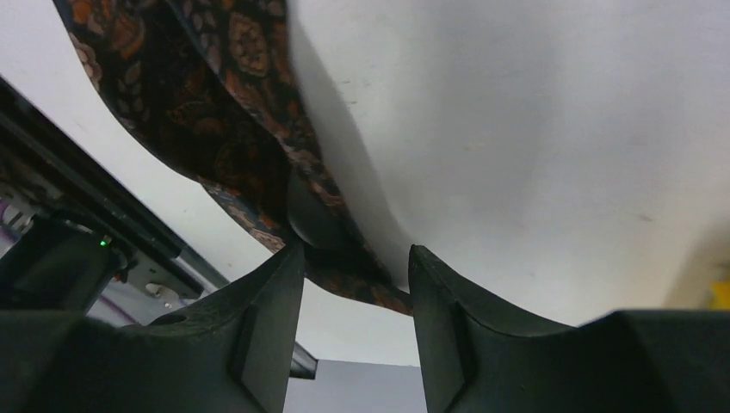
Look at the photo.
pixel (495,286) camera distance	23.5 cm
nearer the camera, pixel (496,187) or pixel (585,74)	Pixel (585,74)
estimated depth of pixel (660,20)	10.9 cm
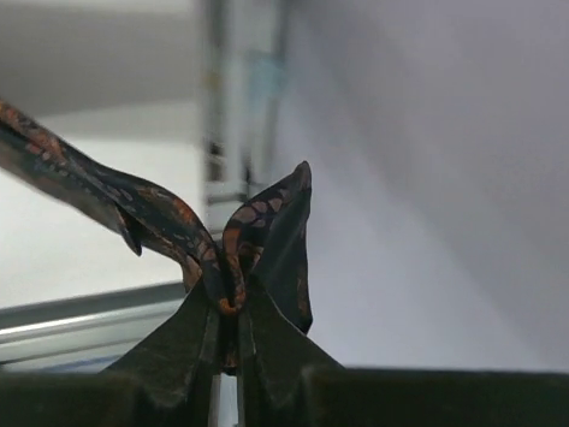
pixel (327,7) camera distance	18.2 cm
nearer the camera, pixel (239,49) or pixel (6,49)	Pixel (6,49)
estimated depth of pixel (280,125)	25.1 cm
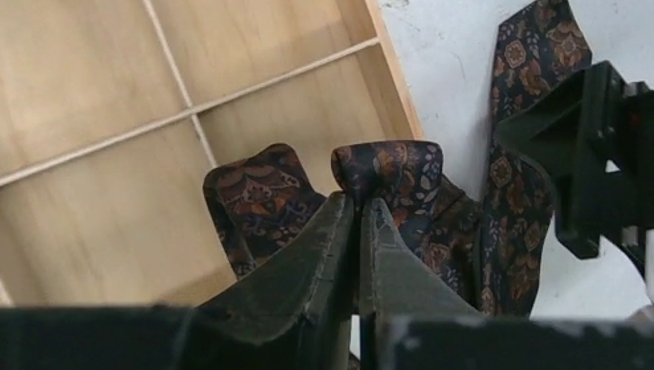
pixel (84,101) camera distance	31.9 cm
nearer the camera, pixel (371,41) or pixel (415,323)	Pixel (415,323)
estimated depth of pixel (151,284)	33.9 cm
